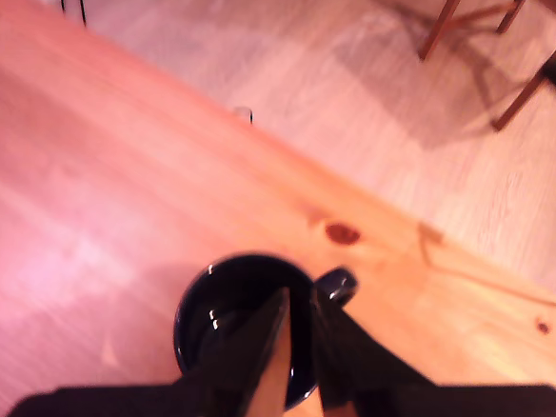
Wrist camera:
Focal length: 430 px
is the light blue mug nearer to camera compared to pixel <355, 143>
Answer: I don't see a light blue mug.
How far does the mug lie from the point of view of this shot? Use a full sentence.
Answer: The mug appears at a camera distance of 11.3in.
